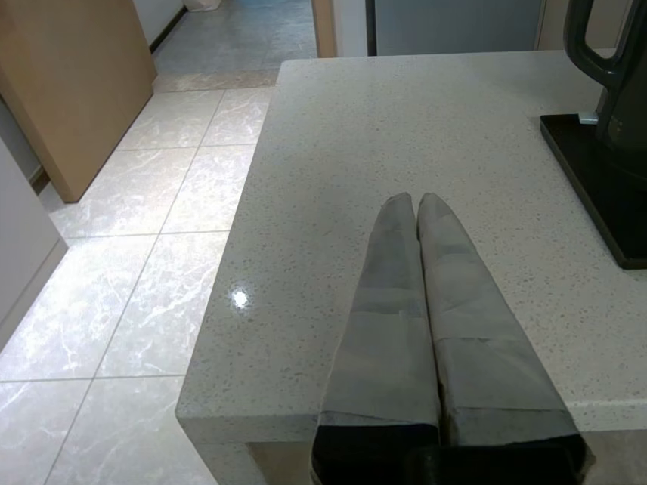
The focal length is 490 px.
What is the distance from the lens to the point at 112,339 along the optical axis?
63.88 inches

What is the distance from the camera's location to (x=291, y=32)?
12.776 ft

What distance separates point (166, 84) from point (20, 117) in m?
1.403

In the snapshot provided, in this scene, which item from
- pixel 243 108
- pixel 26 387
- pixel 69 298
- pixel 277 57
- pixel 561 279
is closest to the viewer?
pixel 561 279

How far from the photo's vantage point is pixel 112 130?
101.71 inches

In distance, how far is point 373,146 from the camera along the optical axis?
59.5 centimetres

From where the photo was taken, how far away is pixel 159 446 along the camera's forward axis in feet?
4.370

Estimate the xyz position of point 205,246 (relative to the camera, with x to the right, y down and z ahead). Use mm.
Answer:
(-437, 15, 1913)

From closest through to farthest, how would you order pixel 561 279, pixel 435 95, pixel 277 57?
pixel 561 279 → pixel 435 95 → pixel 277 57

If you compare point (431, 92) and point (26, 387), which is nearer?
point (431, 92)

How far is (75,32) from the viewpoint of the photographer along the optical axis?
90.37 inches

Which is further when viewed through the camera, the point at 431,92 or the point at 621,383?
the point at 431,92

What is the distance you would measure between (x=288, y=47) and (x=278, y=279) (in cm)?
353.5

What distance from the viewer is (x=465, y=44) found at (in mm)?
1779

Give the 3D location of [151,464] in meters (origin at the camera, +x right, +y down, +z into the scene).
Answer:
(-0.432, 0.565, 1.301)

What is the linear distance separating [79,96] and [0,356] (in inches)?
47.67

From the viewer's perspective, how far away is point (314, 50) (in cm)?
353.2

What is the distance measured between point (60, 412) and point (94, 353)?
193mm

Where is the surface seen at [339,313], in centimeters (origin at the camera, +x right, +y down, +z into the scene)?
(1.5, 5.8, 40.3)

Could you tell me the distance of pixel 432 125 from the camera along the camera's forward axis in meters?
0.619

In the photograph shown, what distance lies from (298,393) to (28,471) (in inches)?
52.06

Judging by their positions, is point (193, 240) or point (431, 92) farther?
point (193, 240)

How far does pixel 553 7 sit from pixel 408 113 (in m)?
1.300
